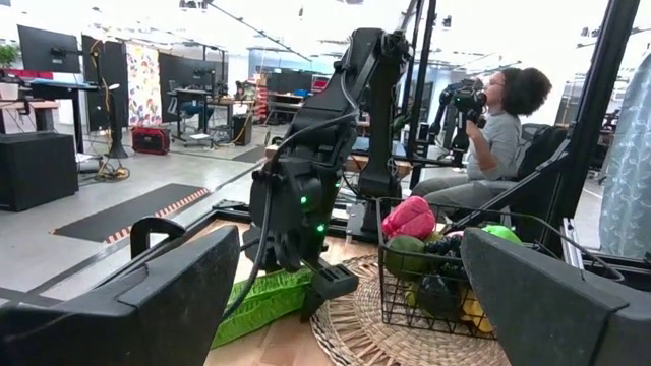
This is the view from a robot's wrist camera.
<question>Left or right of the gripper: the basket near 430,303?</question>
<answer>Right.</answer>
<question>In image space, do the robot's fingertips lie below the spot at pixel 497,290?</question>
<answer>No.</answer>
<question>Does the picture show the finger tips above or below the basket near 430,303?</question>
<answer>Above.</answer>
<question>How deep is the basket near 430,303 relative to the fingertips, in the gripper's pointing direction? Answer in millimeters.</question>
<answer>261 mm.</answer>
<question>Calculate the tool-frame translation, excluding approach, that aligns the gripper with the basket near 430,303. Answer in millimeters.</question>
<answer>126 mm to the right, then 241 mm down.</answer>
